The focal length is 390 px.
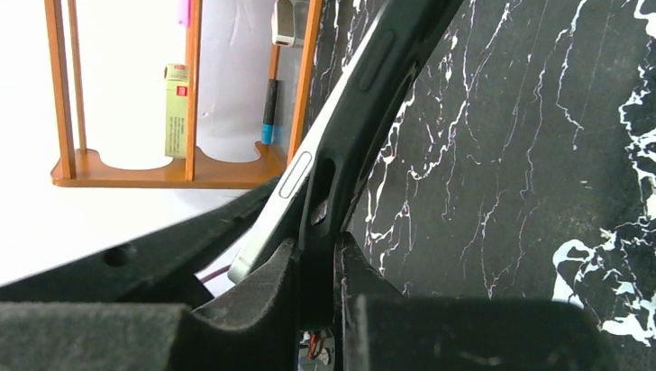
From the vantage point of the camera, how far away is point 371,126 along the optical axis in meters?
0.115

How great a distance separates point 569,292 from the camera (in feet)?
0.613

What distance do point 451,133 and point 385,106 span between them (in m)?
0.172

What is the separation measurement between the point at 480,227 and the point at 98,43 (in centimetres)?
60.5

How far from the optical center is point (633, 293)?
160mm

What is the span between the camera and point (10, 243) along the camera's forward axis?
643mm

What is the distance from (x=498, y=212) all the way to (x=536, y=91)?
7.2 cm

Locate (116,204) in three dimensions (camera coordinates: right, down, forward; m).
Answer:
(-0.362, 0.033, 0.678)

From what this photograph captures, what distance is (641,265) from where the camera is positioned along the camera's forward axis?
15.8cm

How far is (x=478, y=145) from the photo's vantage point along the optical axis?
0.247m

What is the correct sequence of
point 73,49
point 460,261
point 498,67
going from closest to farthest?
1. point 498,67
2. point 460,261
3. point 73,49

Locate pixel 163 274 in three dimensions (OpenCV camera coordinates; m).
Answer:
(-0.060, 0.033, 0.144)

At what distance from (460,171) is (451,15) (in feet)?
0.535

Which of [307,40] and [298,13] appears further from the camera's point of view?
[298,13]

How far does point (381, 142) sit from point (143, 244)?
0.094 metres

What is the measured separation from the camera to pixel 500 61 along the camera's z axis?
0.231 m

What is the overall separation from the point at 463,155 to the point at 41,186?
66.2cm

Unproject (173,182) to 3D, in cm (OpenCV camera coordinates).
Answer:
(-19.7, -0.4, 50.6)

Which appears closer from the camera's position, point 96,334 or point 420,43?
point 96,334

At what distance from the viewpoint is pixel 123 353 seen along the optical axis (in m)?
0.031

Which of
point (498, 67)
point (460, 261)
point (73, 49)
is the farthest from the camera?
point (73, 49)

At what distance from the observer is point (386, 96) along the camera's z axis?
113mm

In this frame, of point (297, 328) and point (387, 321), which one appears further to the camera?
point (297, 328)
